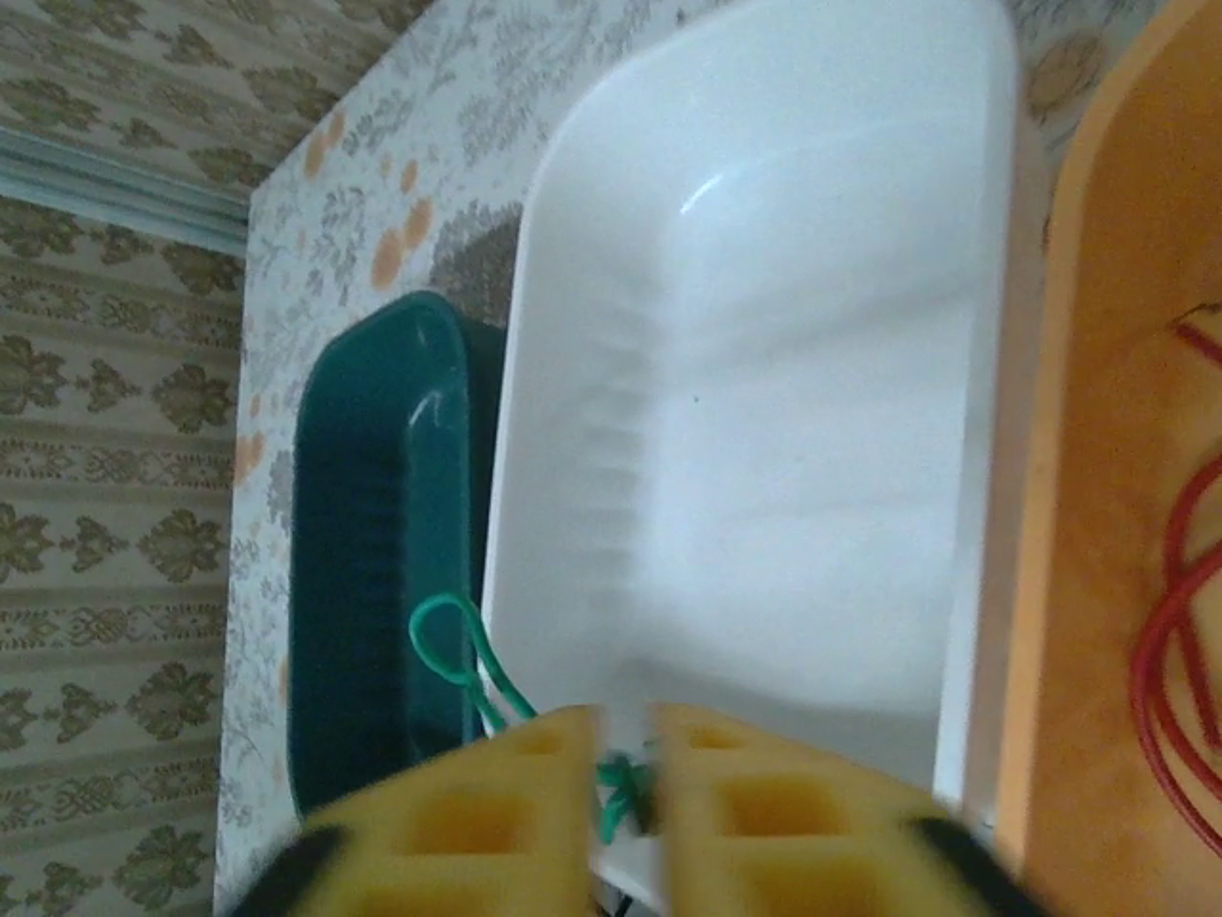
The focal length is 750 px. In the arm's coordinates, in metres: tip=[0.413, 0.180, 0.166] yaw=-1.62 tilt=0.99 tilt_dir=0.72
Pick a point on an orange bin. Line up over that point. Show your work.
Orange bin: pixel (1127, 400)
Spot straight below the gripper: (924, 687)
Offset right in the picture ~ 0.036 m
Offset up in the picture ~ 0.057 m
Picture right, in the arm's axes = (cos(yaw), sin(yaw)) = (cos(-1.62), sin(-1.62)) = (-0.049, -0.999)
Picture up, in the arm's axes = (-sin(yaw), cos(yaw)) = (0.999, -0.049)
Move = offset right * picture right + offset up * picture up = 0.036 * (-0.049, -0.999) + 0.057 * (0.999, -0.049) = (0.055, -0.039) m
New position = tip + move = (0.413, 0.180) + (0.055, -0.039) = (0.468, 0.141) m
Length of the move = sqrt(0.055**2 + (-0.039)**2) = 0.067 m
Lined up already (within 0.02 m)? 0.067 >= 0.02, so no
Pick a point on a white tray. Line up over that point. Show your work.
White tray: pixel (770, 228)
Spot straight below the gripper: (924, 687)
Offset right in the picture ~ -0.065 m
Offset up in the picture ~ 0.148 m
Picture right, in the arm's axes = (cos(yaw), sin(yaw)) = (cos(-1.62), sin(-1.62)) = (-0.049, -0.999)
Picture up, in the arm's axes = (-sin(yaw), cos(yaw)) = (0.999, -0.049)
Move = offset right * picture right + offset up * picture up = -0.065 * (-0.049, -0.999) + 0.148 * (0.999, -0.049) = (0.151, 0.058) m
New position = tip + move = (0.413, 0.180) + (0.151, 0.058) = (0.564, 0.238) m
Length of the move = sqrt(0.151**2 + 0.058**2) = 0.162 m
Lined up already (within 0.02 m)? 0.162 >= 0.02, so no
